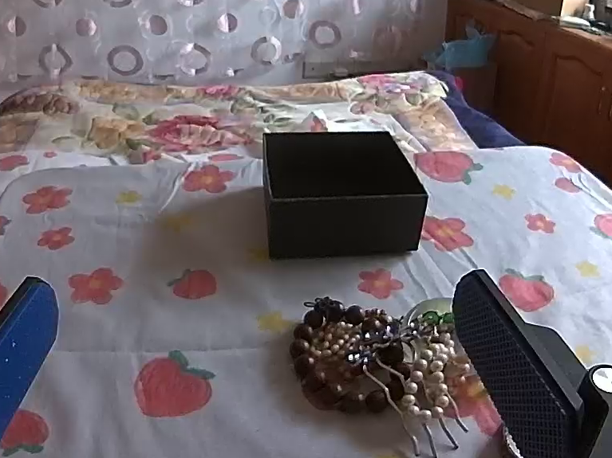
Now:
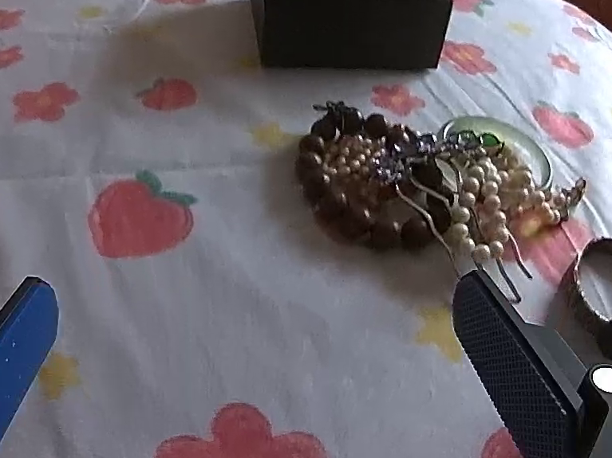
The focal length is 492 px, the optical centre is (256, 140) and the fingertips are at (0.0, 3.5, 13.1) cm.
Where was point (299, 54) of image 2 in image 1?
[300, 249]
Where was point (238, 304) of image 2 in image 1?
[242, 451]
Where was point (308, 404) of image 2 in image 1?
out of view
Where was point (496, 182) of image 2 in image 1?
[443, 361]
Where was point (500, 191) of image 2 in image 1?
[446, 367]
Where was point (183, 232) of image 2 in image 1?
[205, 399]
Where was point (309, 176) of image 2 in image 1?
[299, 358]
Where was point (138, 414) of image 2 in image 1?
out of view
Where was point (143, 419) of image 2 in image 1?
out of view
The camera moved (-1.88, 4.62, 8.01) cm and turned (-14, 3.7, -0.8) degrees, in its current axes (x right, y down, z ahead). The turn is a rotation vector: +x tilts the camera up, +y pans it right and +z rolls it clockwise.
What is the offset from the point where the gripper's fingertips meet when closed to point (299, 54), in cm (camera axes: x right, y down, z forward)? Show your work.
In image 1: (300, 249)
Lens distortion: small
Corrected for the turn = (300, 249) rotated by (14, -3.7, 0.8) degrees = (267, 127)
Parallax in y = 127 - 54 = 73 px
Pixels from centre = 127 - 140 = -13 px
Depth = (focal length × move down - pixels from centre × move ahead) / parallax = (492 × 4.62 - (-13) × 8.01) / 73 = (2273.04 - (-104.13)) / 73 = 2377.17 / 73 = 32.6 cm
Right of the camera = (x - centre x) × depth / focal length = (299 - 256) × 32.6 / 492 = 2.8 cm
Down from the camera = (y - centre y) × depth / focal length = (54 - 140) × 32.6 / 492 = -5.7 cm
From the fingertips = (right, down, depth) - fingertips = (2.8, -5.7, 32.6) - (0.0, 3.5, 13.1) = (2.8, -9.2, 19.5) cm
Is that point where the fingertips would close? no
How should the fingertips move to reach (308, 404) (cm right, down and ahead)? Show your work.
In image 1: out of view, so can't triangulate
Depth by eye ≈ 15.2 cm
Right of the camera ≈ 1.8 cm
Down from the camera ≈ 9.2 cm
From the fingertips = (right, down, depth) - fingertips = (1.8, 9.2, 15.2) - (0.0, 3.5, 13.1) = (1.8, 5.7, 2.1) cm
Is that point where the fingertips would close? no
